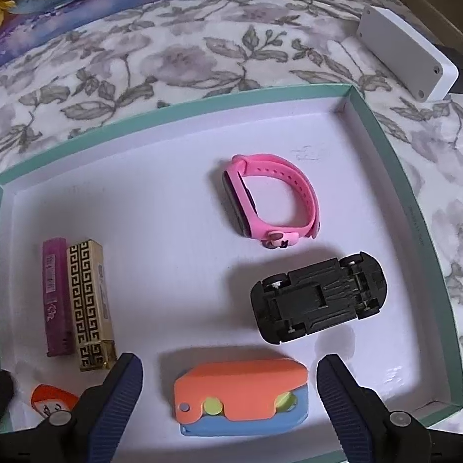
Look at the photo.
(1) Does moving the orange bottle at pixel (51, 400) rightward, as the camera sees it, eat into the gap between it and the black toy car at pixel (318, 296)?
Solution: yes
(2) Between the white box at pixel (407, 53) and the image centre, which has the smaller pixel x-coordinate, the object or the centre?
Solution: the centre
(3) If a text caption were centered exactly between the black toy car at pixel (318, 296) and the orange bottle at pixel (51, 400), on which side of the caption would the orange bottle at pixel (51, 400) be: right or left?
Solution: left
